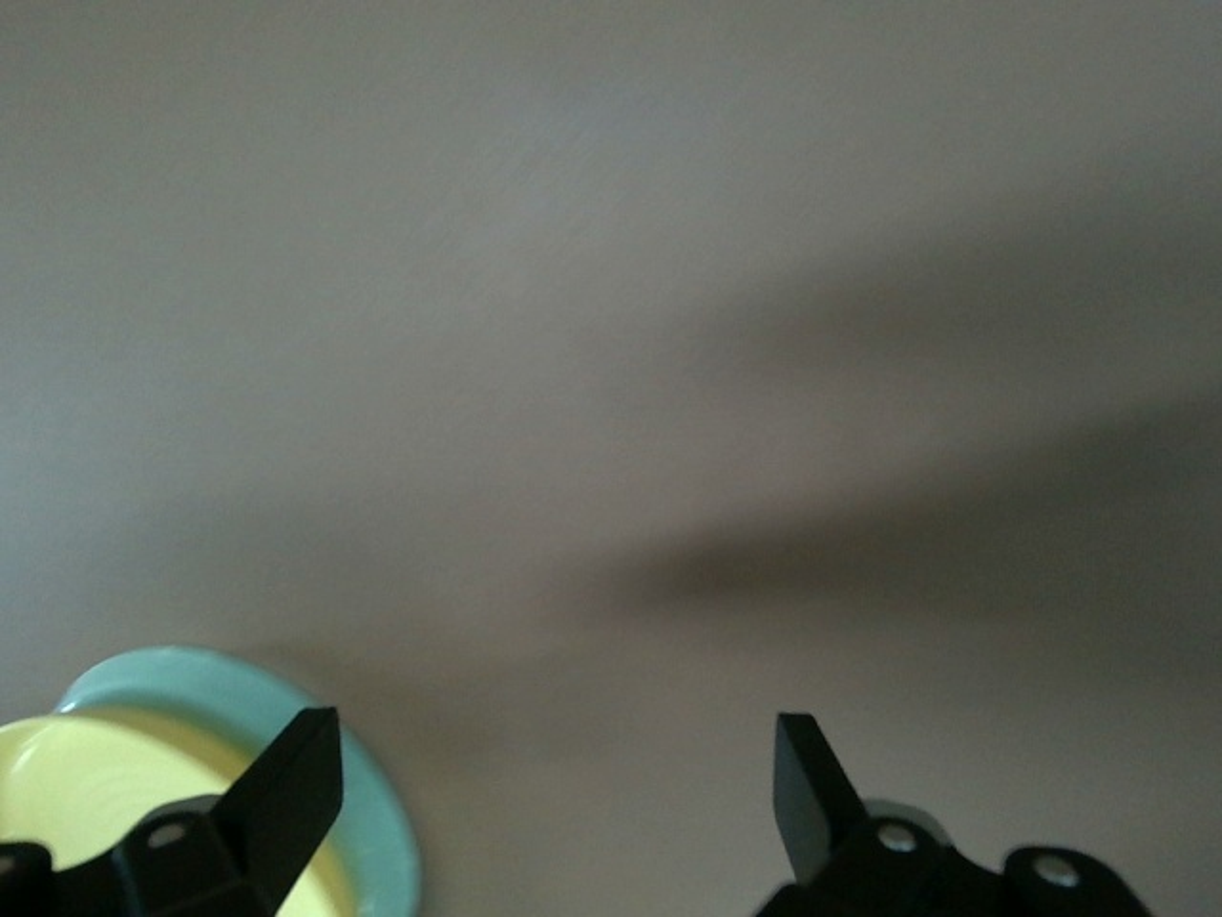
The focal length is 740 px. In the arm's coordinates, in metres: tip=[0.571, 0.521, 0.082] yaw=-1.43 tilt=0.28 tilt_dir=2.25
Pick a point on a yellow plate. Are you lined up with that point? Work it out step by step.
Yellow plate: at (83, 778)
Going straight down, the gripper lands at: (641, 579)
Offset right in the image ≈ -0.209 m
Offset up in the image ≈ -0.086 m
Image right, in the arm's axes = (cos(yaw), sin(yaw)) = (cos(-1.43), sin(-1.43)) = (0.140, -0.990)
Image up, in the arm's axes = (-sin(yaw), cos(yaw)) = (0.990, 0.140)
Move = offset right × image right + offset up × image up = -0.209 × (0.140, -0.990) + (-0.086) × (0.990, 0.140) = (-0.114, 0.195) m
Target = tip + move = (0.571, 0.521) + (-0.114, 0.195) = (0.457, 0.716) m
Distance to move = √((-0.114)² + 0.195²) = 0.226 m
Lined up (within 0.02 m)? 0.226 ≥ 0.02, so no
